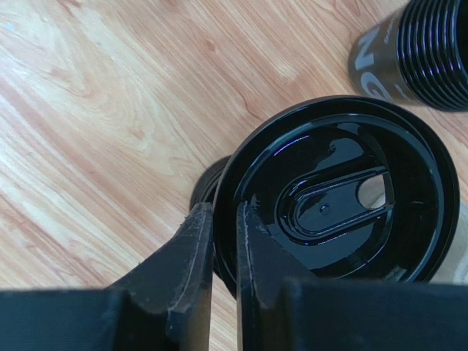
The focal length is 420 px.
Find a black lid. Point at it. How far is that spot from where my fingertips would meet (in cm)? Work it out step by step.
Where the fingertips would meet: at (221, 212), depth ≈ 14.9 cm
Black lid: at (339, 144), depth ≈ 14.9 cm
Forward = object depth - fingertip depth = 14.9 - 14.9 = 0.0 cm
Right of the fingertips ≈ 4.2 cm
Down from the fingertips ≈ -2.4 cm
Straight-line distance = √(forward² + right² + down²) = √(0.0² + 4.2² + (-2.4)²) = 4.8 cm
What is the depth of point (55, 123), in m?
0.313
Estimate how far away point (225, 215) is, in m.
0.138
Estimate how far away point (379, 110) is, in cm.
14.1
